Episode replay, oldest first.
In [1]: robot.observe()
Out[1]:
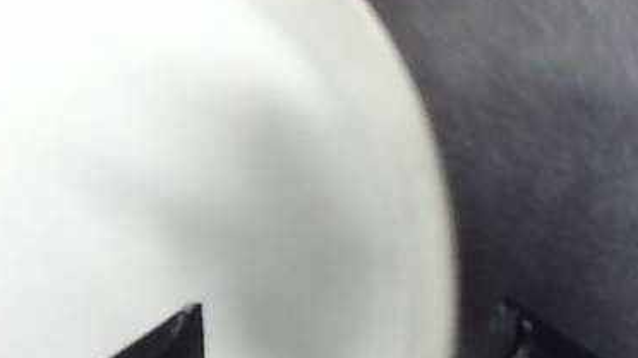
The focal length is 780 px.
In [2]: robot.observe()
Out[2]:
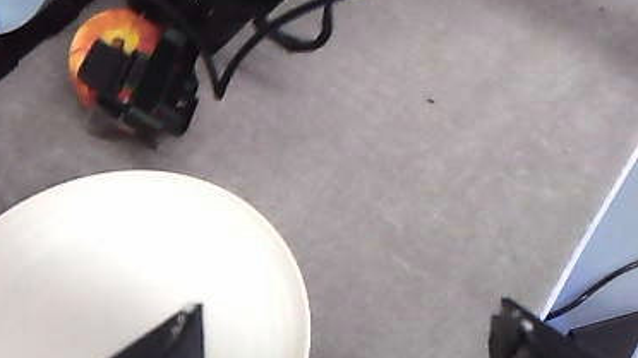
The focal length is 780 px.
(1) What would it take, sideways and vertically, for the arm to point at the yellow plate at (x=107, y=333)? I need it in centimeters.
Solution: Jog 13.2 cm to the left and 15.9 cm down.
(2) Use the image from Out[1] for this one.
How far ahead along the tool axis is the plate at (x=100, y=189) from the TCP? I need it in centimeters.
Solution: That'd be 8.3 cm.
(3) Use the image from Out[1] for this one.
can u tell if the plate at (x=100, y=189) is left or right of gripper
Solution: That's left.
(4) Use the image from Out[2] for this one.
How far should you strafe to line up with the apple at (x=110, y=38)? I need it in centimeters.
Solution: Should be 14.0 cm to the left.
